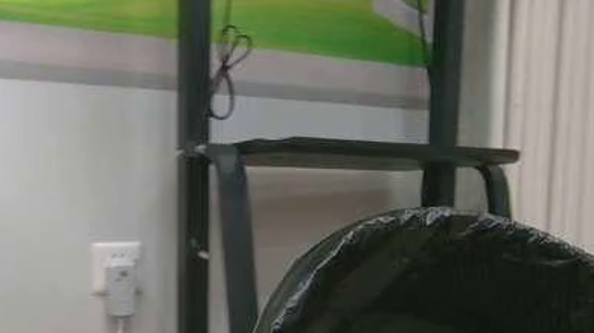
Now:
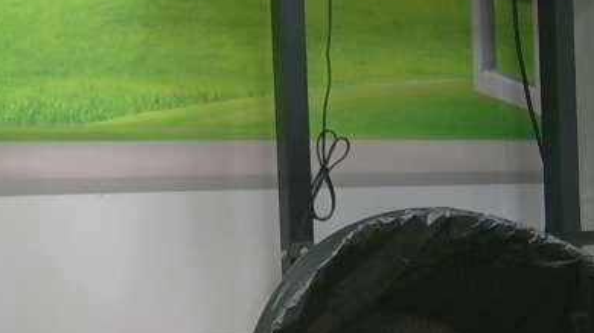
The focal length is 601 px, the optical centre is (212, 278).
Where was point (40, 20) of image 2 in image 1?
out of view
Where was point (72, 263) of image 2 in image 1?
out of view
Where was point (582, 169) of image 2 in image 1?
[462, 99]
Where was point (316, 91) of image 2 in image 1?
out of view
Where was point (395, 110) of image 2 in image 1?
[296, 21]
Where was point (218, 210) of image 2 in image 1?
[113, 107]
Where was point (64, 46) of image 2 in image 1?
out of view
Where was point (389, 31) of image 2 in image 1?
out of view
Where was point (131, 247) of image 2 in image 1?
[18, 138]
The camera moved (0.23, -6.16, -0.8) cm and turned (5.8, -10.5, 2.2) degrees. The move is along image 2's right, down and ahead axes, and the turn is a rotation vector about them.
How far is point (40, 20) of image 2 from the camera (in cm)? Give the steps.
In image 1: out of view, so can't triangulate
Depth by eye ≈ 95.9 cm
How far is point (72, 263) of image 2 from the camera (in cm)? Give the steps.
In image 1: out of view, so can't triangulate
Depth by eye ≈ 97.8 cm
